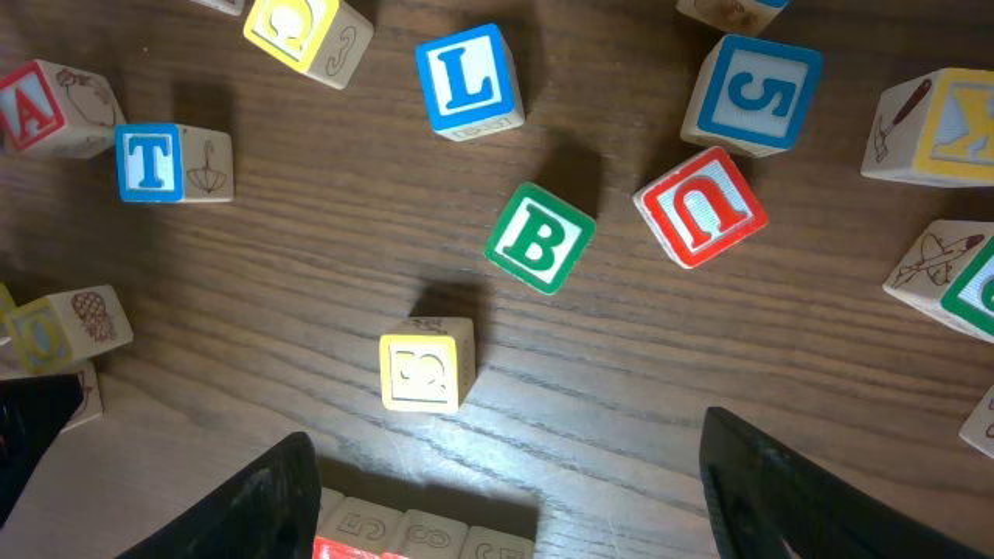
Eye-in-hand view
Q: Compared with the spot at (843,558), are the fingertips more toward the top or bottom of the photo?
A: top
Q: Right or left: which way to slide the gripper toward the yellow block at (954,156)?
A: right
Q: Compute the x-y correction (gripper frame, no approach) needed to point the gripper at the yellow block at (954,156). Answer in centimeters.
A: right by 13.6 cm, up by 4.2 cm
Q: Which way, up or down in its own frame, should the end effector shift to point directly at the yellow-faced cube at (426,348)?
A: down
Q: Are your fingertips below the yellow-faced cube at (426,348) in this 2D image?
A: yes
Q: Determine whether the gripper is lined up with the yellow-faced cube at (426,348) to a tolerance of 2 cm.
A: no
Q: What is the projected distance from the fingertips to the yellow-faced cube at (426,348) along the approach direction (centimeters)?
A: roughly 8.7 cm
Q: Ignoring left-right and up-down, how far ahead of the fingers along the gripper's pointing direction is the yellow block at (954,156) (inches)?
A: roughly 3.1 in
